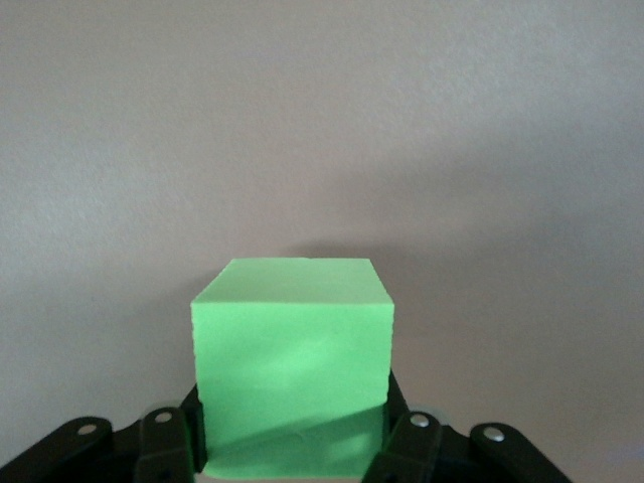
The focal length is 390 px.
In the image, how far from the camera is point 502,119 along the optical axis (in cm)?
21.3

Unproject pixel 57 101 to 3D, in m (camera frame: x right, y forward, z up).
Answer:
(-0.138, 0.199, 0.075)

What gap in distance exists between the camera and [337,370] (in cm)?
11.7

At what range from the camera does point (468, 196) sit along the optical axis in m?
0.218

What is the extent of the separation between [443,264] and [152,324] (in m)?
0.168

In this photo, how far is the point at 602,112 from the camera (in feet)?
0.706

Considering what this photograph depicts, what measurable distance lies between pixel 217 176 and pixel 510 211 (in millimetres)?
164

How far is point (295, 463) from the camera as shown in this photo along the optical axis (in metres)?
0.122

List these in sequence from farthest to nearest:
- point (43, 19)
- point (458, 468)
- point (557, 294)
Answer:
point (557, 294) > point (43, 19) > point (458, 468)

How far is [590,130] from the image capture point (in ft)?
0.710

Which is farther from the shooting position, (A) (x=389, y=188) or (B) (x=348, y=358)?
(A) (x=389, y=188)

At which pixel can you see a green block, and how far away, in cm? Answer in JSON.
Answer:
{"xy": [290, 341], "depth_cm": 11.5}

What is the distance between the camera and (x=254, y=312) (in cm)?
11.3

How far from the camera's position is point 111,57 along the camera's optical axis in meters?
0.198

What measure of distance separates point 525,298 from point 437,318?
5.4cm

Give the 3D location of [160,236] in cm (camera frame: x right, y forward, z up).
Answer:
(-9.0, 21.2, 0.5)

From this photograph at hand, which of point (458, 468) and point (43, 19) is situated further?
point (43, 19)

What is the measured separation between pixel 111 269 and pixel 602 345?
292 millimetres
